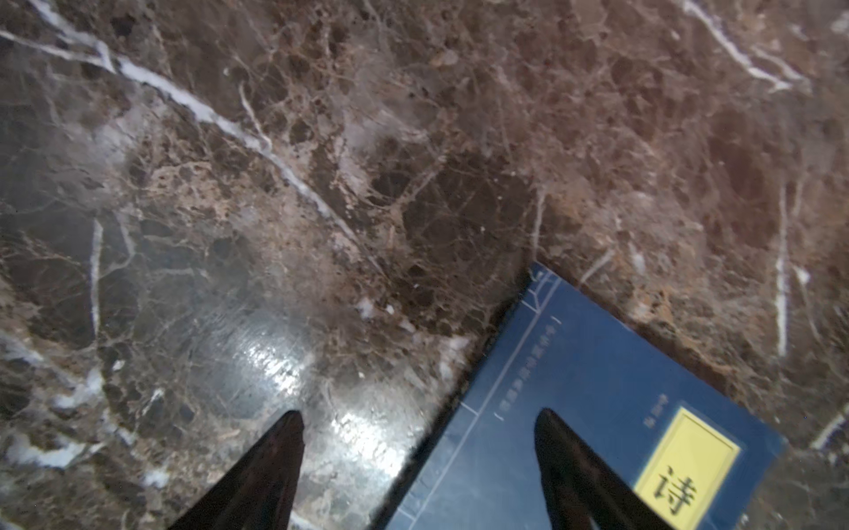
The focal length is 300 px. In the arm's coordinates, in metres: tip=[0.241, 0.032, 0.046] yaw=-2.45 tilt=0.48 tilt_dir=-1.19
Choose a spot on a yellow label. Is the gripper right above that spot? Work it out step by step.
Yellow label: pixel (682, 477)
Spot straight below the gripper: (399, 376)
Gap right in the picture ≈ 0.126 m
Gap up in the picture ≈ -0.044 m
Picture right, in the arm's axes = (cos(yaw), sin(yaw)) = (cos(-2.45), sin(-2.45)) = (-0.770, -0.638)
Picture up, in the arm's axes = (-sin(yaw), cos(yaw)) = (0.638, -0.770)
Move = gap right × picture right + gap up × picture up = 0.126 × (-0.770, -0.638) + (-0.044) × (0.638, -0.770) = (-0.125, -0.047) m
Goal = tip + move = (0.241, 0.032) + (-0.125, -0.047) = (0.116, -0.015) m
Length of the move = √((-0.125)² + (-0.047)²) = 0.134 m
Lined up (within 0.02 m)? 0.134 ≥ 0.02, so no
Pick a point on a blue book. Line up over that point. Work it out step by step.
Blue book: pixel (691, 451)
Spot straight below the gripper: (399, 376)
Gap right in the picture ≈ 0.130 m
Gap up in the picture ≈ -0.033 m
Picture right, in the arm's axes = (cos(yaw), sin(yaw)) = (cos(-2.45), sin(-2.45)) = (-0.770, -0.638)
Picture up, in the arm's axes = (-sin(yaw), cos(yaw)) = (0.638, -0.770)
Move = gap right × picture right + gap up × picture up = 0.130 × (-0.770, -0.638) + (-0.033) × (0.638, -0.770) = (-0.121, -0.058) m
Goal = tip + move = (0.241, 0.032) + (-0.121, -0.058) = (0.120, -0.026) m
Length of the move = √((-0.121)² + (-0.058)²) = 0.134 m
Lined up already (within 0.02 m)? 0.134 ≥ 0.02, so no
